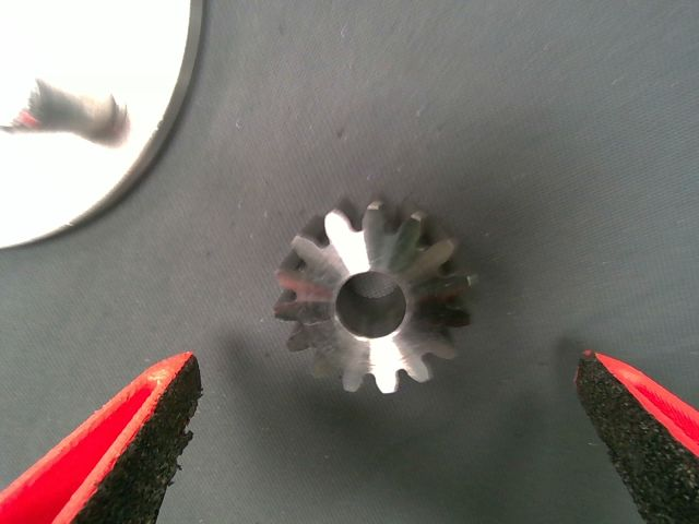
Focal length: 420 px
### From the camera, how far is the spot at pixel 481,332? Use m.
Approximately 0.107 metres.

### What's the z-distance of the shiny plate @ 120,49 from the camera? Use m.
It's about 0.091 metres away.

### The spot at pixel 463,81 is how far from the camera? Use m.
Somewhere near 0.094 metres.

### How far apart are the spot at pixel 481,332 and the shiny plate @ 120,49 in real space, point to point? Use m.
Looks like 0.107 metres.

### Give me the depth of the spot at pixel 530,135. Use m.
The spot at pixel 530,135 sits about 0.096 metres away.

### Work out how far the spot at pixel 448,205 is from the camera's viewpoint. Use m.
0.101 metres or so.

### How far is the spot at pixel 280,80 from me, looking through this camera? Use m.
Approximately 0.096 metres.

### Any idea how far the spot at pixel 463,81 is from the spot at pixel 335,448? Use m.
Just about 0.101 metres.

